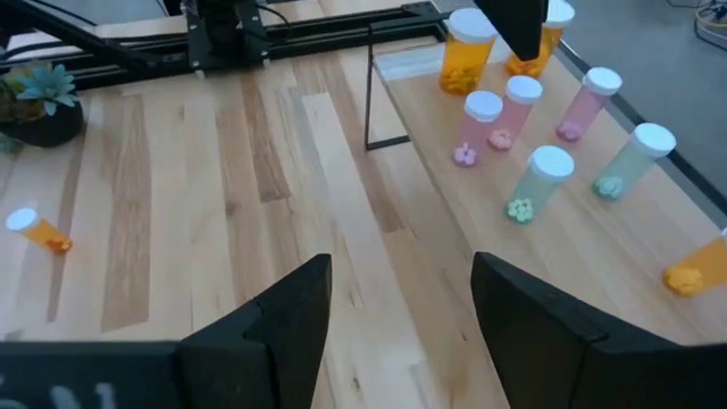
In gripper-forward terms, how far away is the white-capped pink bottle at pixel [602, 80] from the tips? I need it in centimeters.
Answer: 20.8 cm
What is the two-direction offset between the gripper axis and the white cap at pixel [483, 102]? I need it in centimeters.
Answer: Right 7.2 cm; up 3.2 cm
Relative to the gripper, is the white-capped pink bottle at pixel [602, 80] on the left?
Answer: No
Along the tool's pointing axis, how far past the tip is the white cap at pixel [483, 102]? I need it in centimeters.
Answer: 18.2 cm
